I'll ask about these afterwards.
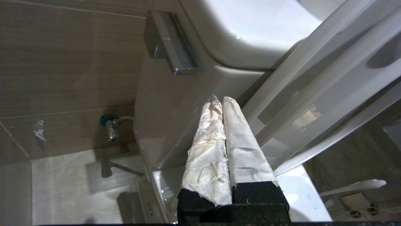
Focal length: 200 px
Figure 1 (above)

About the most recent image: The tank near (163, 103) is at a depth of 31 cm.
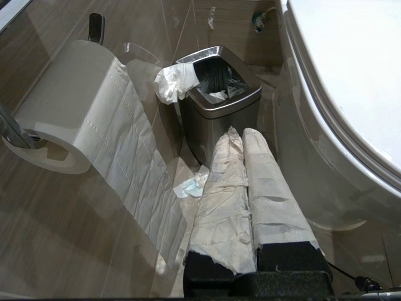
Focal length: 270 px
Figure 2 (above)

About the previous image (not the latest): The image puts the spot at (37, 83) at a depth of 42 cm.
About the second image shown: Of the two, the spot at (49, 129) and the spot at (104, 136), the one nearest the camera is the spot at (49, 129).
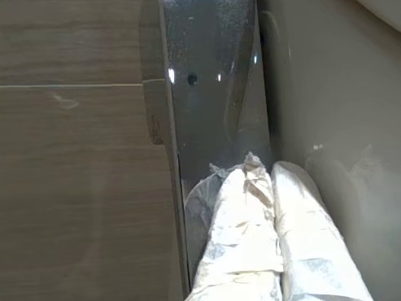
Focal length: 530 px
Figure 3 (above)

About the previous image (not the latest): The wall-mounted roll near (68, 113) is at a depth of 20 cm.
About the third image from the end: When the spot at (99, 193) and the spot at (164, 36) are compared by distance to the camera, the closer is the spot at (164, 36).
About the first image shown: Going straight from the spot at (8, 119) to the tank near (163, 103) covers 43 cm.
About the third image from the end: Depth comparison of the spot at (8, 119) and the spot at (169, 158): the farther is the spot at (8, 119).
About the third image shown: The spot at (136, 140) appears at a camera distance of 39 cm.
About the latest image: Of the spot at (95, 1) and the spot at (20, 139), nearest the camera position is the spot at (95, 1).
